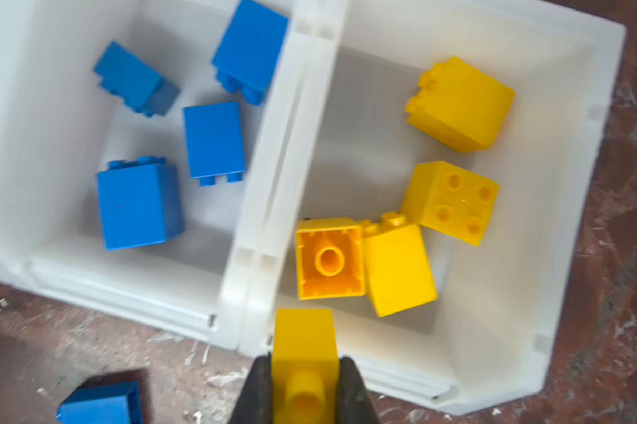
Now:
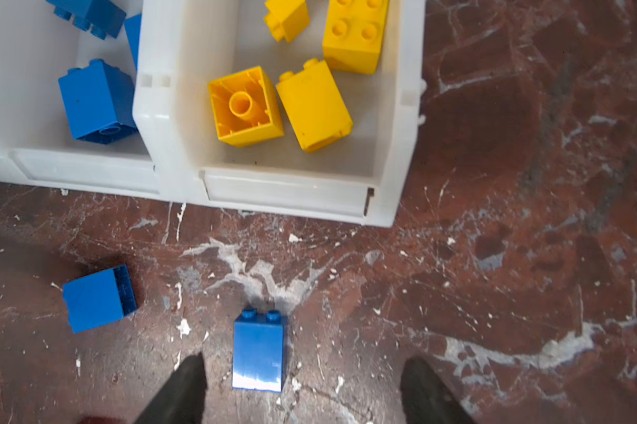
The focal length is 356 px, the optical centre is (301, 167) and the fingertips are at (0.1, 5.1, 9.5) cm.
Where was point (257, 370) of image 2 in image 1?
out of view
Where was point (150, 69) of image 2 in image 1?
[251, 243]
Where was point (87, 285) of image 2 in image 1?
[91, 412]
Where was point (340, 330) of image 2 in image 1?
out of view
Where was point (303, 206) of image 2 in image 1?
[370, 379]
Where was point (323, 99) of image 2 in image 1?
[411, 268]
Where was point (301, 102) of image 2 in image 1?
[387, 267]
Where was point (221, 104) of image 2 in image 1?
[308, 257]
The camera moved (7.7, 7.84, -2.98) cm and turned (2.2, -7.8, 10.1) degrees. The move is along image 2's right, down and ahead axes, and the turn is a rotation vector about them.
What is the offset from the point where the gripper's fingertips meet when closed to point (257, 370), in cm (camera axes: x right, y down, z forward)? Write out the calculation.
In image 1: out of view, so can't triangulate
Depth: about 21.8 cm
Right of the camera: about -2.6 cm
Down from the camera: about 11.6 cm
From the fingertips = (right, down, depth) - fingertips = (-2.6, 11.6, 21.8) - (0.1, 5.1, 9.5) = (-2.7, 6.5, 12.3) cm
Between the fingers? no
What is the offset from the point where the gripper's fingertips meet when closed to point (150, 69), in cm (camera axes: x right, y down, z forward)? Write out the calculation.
In image 1: (251, 243)
Lens distortion: small
Without the rotation = (251, 243) rotated by (-2.2, 7.8, -10.1) degrees = (315, 260)
Parallax in y = 260 - 69 = 191 px
Pixels from centre = 260 - 167 = 93 px
Depth = (focal length * move down - pixels from centre * move ahead) / parallax = (356 * 7.84 - 93 * (-2.98)) / 191 = (2791.04 - (-277.14)) / 191 = 3068.18 / 191 = 16.1 cm
Right of the camera: about -6.8 cm
Down from the camera: about -4.1 cm
From the fingertips = (right, down, depth) - fingertips = (-6.8, -4.1, 16.1) - (0.1, 5.1, 9.5) = (-6.9, -9.2, 6.6) cm
Between the fingers? no
